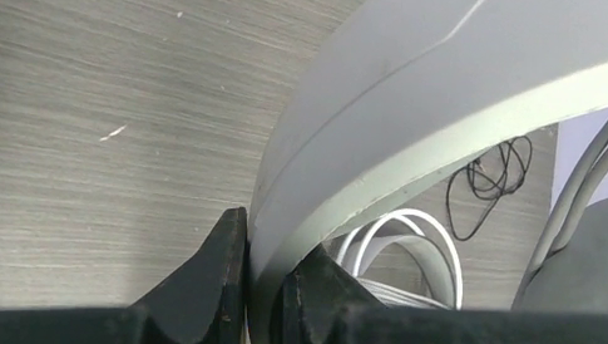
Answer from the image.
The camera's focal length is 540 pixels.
Estimate the camera's range to pixel [36, 281]. No need to be exact. Answer: About 41 cm.
Estimate the camera's range to pixel [131, 62]. No need to be exact. Answer: About 45 cm.
Estimate the camera's range to pixel [503, 103]. No need to be exact. Answer: About 7 cm.
Estimate the camera's range to pixel [568, 137]. No need to be exact. Answer: About 86 cm.
Estimate the camera's range to pixel [513, 158]. No need to be exact. Answer: About 79 cm.
